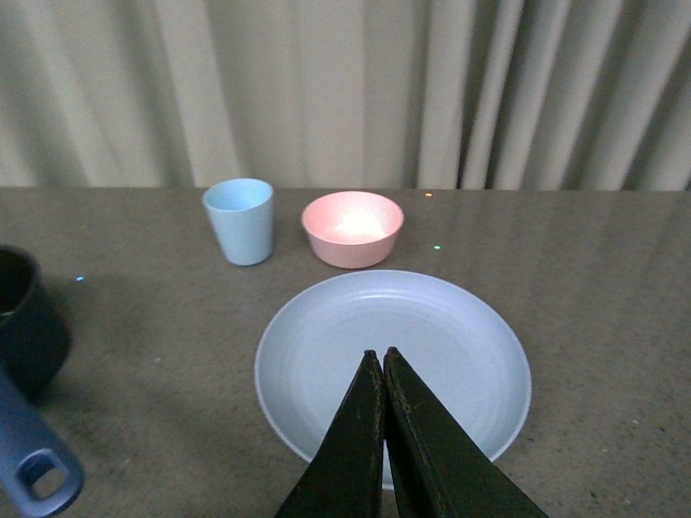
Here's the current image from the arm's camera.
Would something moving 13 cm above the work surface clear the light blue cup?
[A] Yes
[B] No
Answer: A
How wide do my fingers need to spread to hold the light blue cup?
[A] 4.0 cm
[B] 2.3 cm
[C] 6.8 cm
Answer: C
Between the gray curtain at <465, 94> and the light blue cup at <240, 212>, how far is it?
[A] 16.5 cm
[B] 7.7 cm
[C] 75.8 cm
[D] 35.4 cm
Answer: D
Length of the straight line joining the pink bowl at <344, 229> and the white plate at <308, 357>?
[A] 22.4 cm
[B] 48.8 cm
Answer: A
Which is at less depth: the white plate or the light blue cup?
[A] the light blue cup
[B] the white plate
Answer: B
